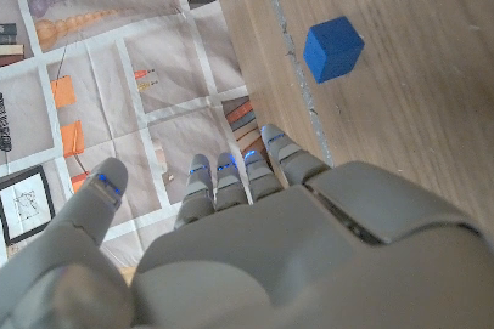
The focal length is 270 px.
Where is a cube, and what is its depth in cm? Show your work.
Position in the image: (333, 46)
Opposite edges: (323, 22), (342, 74)
Size in the image = sqrt((342 - 323)**2 + (74 - 22)**2) = 55 px
Actual size ~ 3.4 cm
Distance from the camera = focal length * actual size / size in the image = 270 * 3.4 / 55 = 16.7 cm
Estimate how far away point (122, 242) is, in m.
0.47
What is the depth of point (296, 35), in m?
0.25
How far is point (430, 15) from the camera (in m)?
0.12
